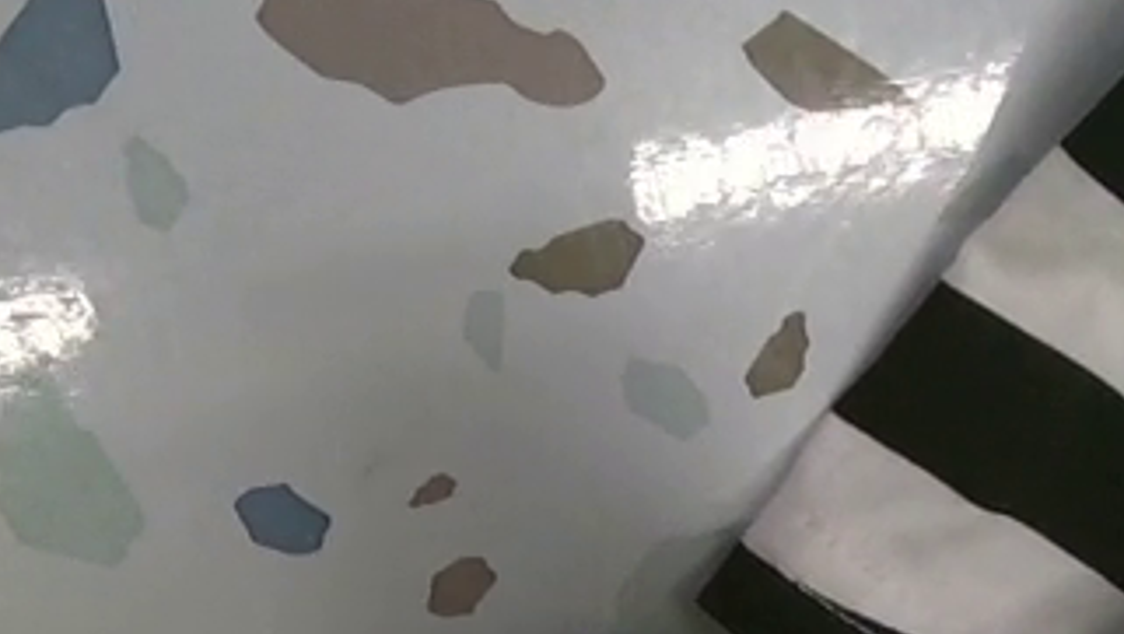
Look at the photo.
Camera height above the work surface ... 13.7 cm
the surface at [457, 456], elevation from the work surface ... 0.0 cm
